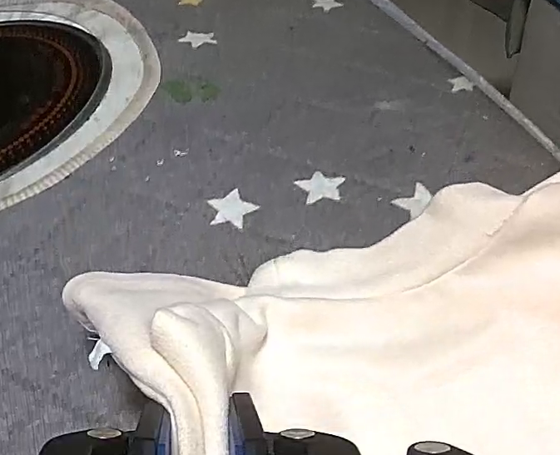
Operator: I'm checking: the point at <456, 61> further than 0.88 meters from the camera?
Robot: No.
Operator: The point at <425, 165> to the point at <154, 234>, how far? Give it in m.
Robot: Close to 0.148 meters.
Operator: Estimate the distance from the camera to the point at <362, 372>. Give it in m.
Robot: It's roughly 0.186 meters from the lens.
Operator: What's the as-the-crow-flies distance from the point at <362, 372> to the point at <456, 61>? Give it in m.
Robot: 0.299 meters
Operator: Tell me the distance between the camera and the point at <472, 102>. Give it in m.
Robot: 0.375 meters from the camera.
